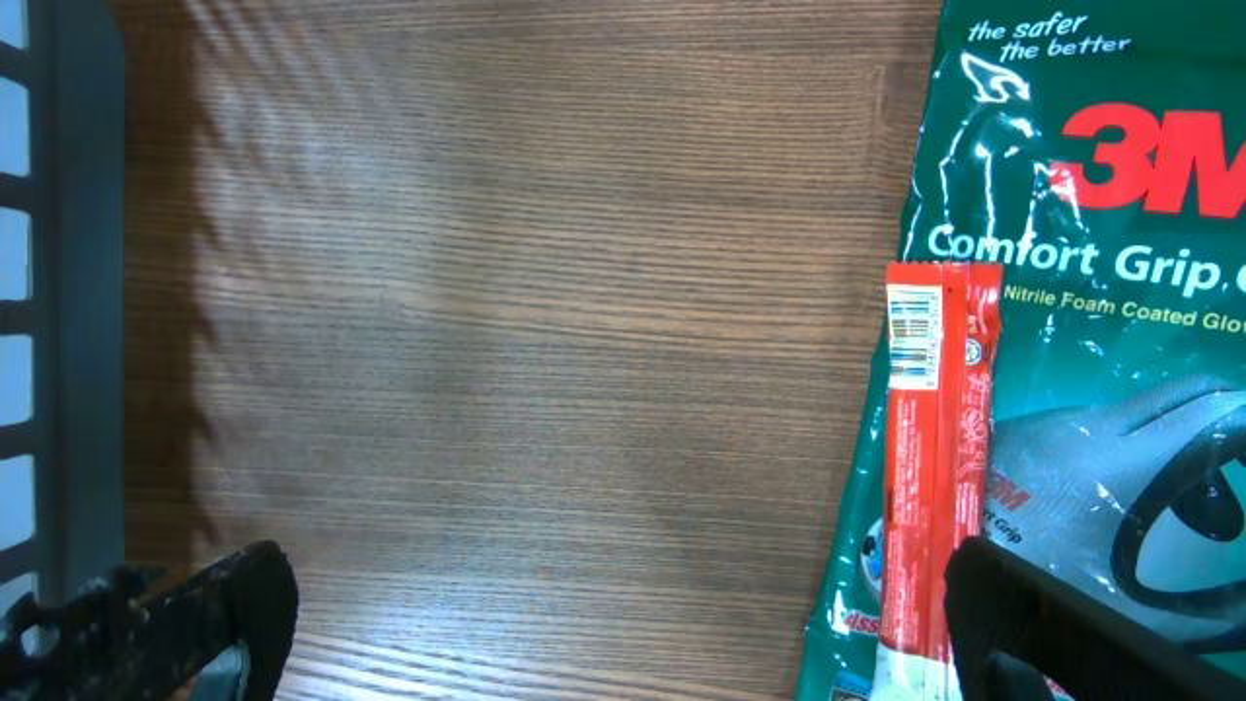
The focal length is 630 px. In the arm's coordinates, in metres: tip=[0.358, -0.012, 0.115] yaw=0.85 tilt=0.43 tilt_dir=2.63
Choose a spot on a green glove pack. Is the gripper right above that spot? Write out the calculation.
Green glove pack: at (1079, 168)
Going straight down, the gripper lands at: (654, 437)
Offset right in the image: about 0.123 m
Offset up in the image: about 0.086 m
Image right, in the arm's axes = (cos(yaw), sin(yaw)) = (cos(0.85), sin(0.85)) = (0.660, 0.751)
Image up, in the arm's axes = (-sin(yaw), cos(yaw)) = (-0.751, 0.660)
Move = offset right * image right + offset up * image up = 0.123 * (0.660, 0.751) + 0.086 * (-0.751, 0.660) = (0.017, 0.149) m
Goal = tip + move = (0.358, -0.012) + (0.017, 0.149) = (0.375, 0.137) m
Length of the move = sqrt(0.017^2 + 0.149^2) = 0.150 m
Lined up (within 0.02 m)? 0.150 >= 0.02, so no
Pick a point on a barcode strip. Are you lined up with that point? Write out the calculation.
Barcode strip: at (916, 300)
Going straight down, the gripper lands at: (654, 437)
Offset right in the image: about 0.080 m
Offset up in the image: about 0.047 m
Image right, in the arm's axes = (cos(yaw), sin(yaw)) = (cos(0.85), sin(0.85)) = (0.660, 0.751)
Image up, in the arm's axes = (-sin(yaw), cos(yaw)) = (-0.751, 0.660)
Move = offset right * image right + offset up * image up = 0.080 * (0.660, 0.751) + 0.047 * (-0.751, 0.660) = (0.018, 0.091) m
Goal = tip + move = (0.358, -0.012) + (0.018, 0.091) = (0.376, 0.079) m
Length of the move = sqrt(0.018^2 + 0.091^2) = 0.093 m
Lined up (within 0.02 m)? 0.093 >= 0.02, so no
